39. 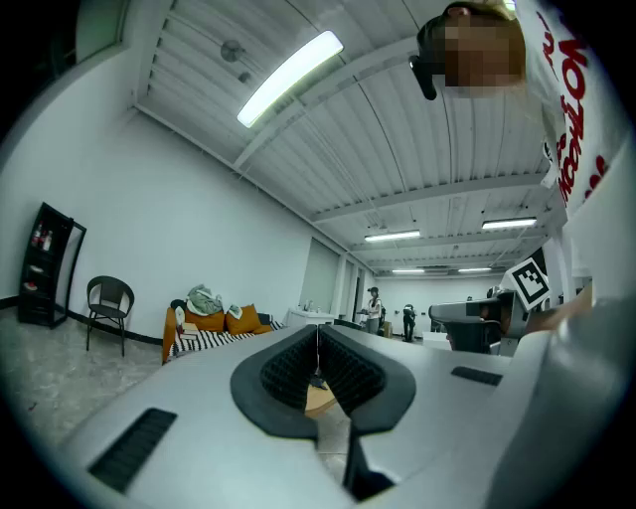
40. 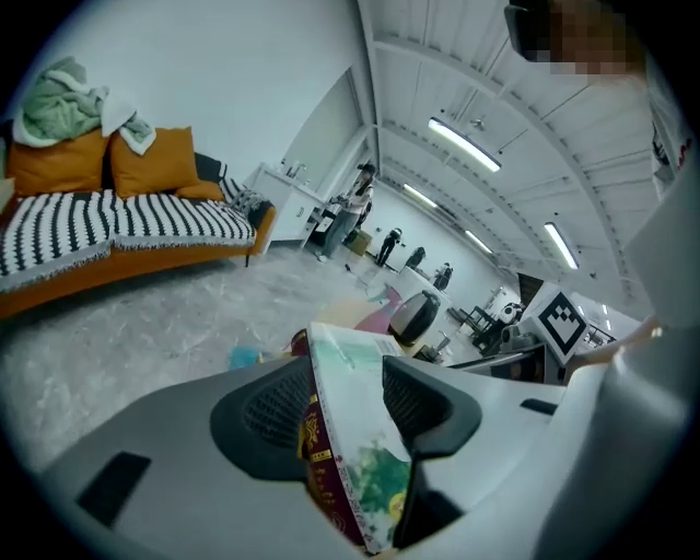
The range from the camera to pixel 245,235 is 3.1 feet.
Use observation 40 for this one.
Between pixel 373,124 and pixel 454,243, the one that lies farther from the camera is pixel 454,243.
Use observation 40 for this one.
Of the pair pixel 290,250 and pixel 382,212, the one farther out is pixel 382,212.
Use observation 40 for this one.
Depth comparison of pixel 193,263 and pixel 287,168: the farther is pixel 287,168.
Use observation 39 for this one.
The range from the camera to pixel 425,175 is 5.9 feet.
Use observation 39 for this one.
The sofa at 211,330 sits 5.1 feet from the camera.
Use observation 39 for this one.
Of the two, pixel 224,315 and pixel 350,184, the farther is pixel 350,184.
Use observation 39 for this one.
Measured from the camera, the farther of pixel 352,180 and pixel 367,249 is pixel 367,249.
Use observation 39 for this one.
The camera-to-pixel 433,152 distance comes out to 4.7 feet.
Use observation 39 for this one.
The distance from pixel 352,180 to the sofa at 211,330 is 9.7 feet.
